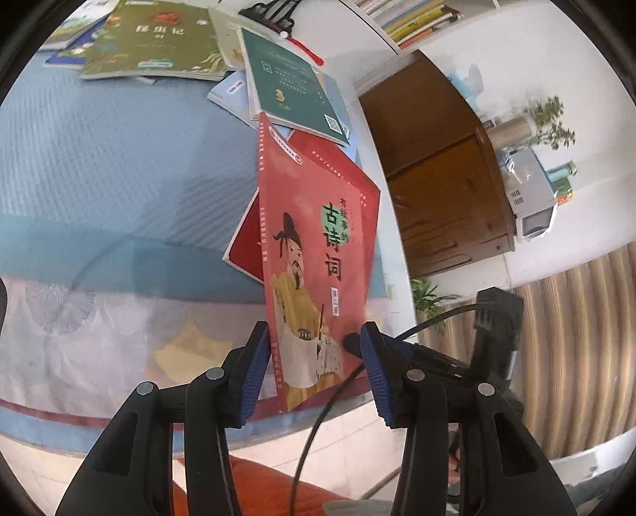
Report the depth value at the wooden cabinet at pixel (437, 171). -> Approximately 47.4 cm.
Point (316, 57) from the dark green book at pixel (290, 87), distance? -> Roughly 36.3 cm.
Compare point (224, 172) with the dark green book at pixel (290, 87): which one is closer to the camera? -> Point (224, 172) is closer.
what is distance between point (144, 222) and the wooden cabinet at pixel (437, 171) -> My estimate is 55.0 cm.
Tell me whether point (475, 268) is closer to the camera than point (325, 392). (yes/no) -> No
